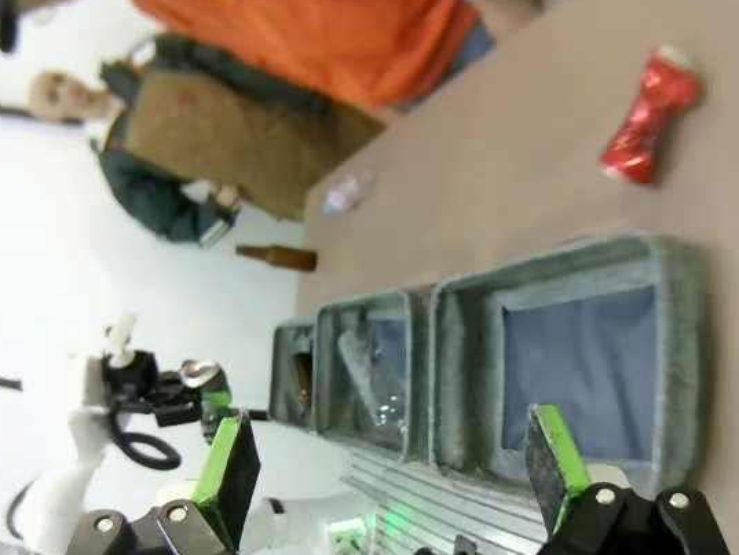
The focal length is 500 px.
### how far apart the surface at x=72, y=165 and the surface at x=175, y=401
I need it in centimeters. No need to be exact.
120 cm

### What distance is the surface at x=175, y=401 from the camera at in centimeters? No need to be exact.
65 cm

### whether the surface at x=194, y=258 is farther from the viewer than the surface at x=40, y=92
yes

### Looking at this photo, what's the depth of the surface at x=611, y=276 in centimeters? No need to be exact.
43 cm

